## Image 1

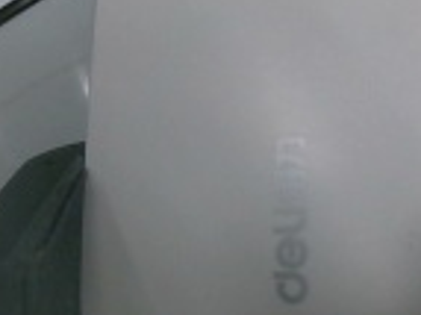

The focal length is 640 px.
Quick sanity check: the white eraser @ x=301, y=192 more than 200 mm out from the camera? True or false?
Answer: False.
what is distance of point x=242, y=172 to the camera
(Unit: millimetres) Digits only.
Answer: 89
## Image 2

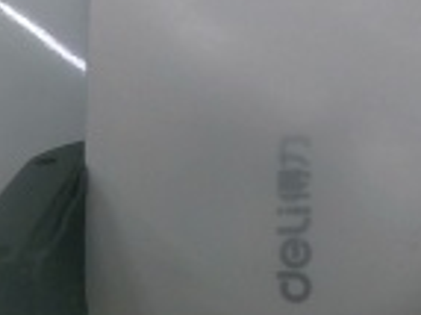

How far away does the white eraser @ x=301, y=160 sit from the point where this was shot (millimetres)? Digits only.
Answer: 86
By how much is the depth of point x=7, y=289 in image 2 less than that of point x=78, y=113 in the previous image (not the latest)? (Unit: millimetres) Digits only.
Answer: 53
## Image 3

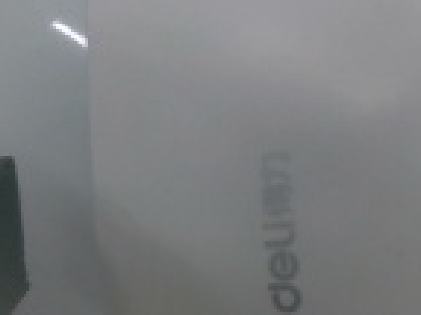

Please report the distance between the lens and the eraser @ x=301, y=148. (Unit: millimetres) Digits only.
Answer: 101
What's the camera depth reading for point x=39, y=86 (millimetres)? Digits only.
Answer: 131
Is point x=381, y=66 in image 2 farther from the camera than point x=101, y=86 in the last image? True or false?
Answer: False.
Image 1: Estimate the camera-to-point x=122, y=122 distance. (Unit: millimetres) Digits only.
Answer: 92
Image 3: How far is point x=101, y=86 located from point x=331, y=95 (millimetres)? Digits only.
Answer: 43
